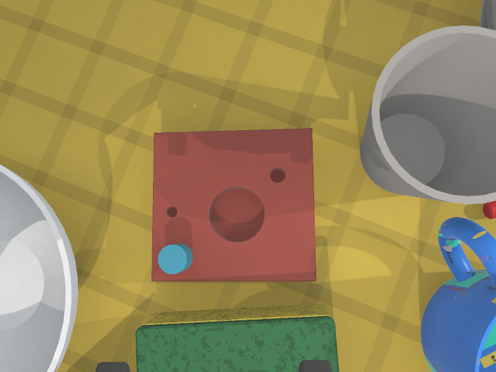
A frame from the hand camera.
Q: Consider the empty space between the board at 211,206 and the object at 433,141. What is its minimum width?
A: roughly 26 mm
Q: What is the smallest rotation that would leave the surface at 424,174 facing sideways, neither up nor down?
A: roughly 90 deg
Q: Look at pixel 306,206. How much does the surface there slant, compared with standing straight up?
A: roughly 90 deg
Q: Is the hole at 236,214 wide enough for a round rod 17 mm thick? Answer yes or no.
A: yes
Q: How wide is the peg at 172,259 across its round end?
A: roughly 15 mm
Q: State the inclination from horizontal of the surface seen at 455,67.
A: roughly 82 deg
